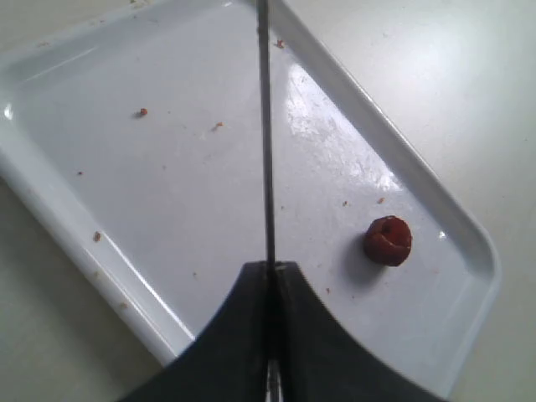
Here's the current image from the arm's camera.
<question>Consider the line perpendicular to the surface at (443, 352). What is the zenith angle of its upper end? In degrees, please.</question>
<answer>About 12°</answer>
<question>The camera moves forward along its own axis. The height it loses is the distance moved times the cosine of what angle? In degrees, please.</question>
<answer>About 31°</answer>
